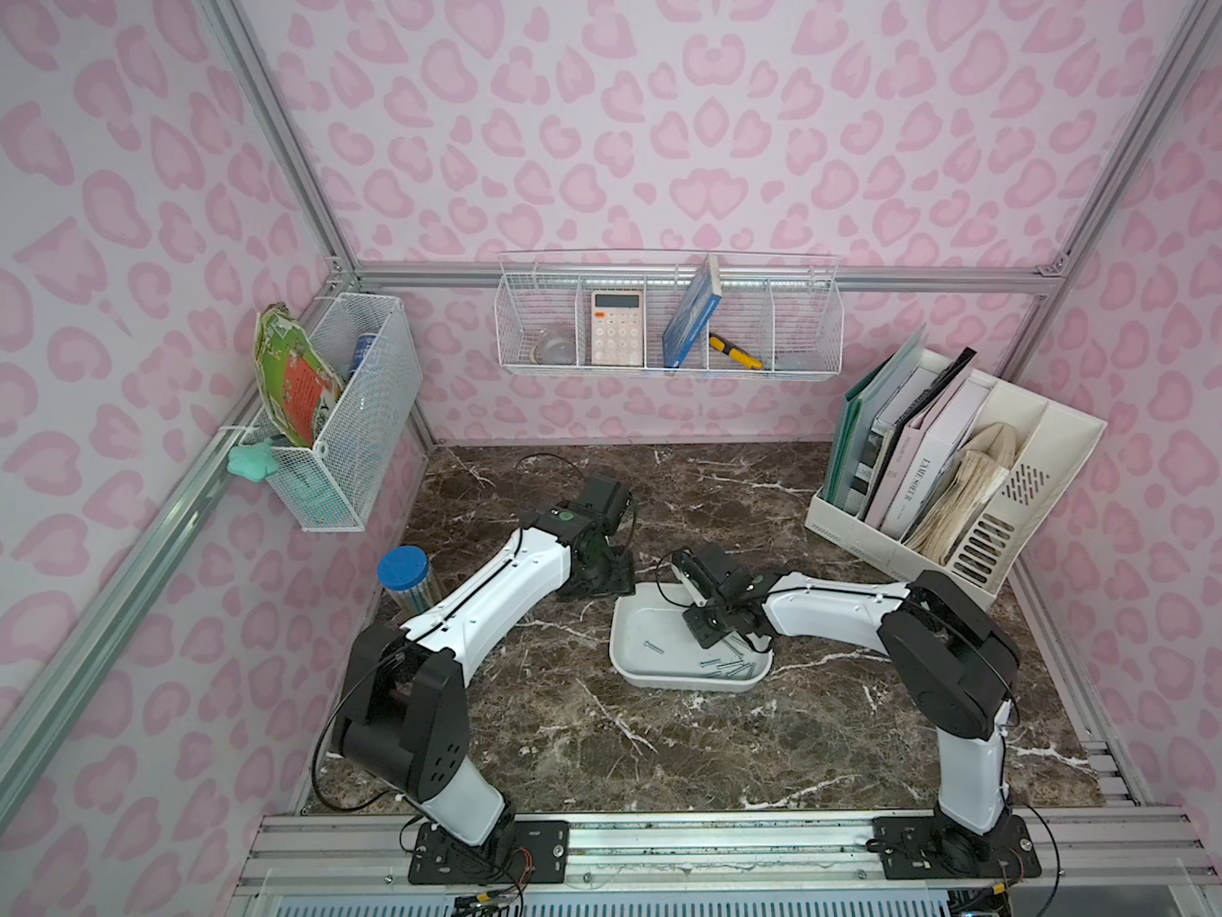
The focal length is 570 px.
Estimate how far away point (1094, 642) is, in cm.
94.2
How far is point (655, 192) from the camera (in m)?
0.89
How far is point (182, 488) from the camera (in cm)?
64.2
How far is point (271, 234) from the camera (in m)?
0.80
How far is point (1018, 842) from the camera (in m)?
0.75
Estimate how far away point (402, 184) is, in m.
0.88
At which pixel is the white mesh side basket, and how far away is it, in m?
(334, 482), 0.743 m
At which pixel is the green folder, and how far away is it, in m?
(861, 405), 0.847 m
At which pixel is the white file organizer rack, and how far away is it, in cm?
(1005, 492), 105.4 cm
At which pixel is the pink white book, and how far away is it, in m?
(941, 425), 0.887 m
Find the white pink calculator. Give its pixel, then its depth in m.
(616, 316), 0.971 m
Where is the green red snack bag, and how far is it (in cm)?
(295, 380), 76.8 cm
